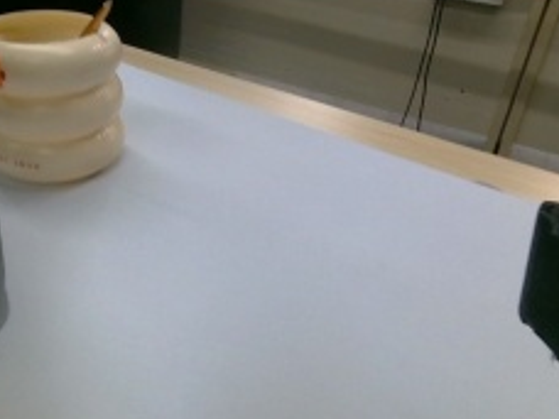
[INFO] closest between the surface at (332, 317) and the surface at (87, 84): The surface at (332, 317)
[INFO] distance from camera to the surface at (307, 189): 38.2 cm
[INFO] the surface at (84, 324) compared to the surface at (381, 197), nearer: The surface at (84, 324)
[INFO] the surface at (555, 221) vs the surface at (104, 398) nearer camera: The surface at (555, 221)
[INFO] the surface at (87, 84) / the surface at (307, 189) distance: 16.6 cm
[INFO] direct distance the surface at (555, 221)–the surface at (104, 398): 19.7 cm
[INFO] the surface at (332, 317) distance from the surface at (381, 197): 12.9 cm
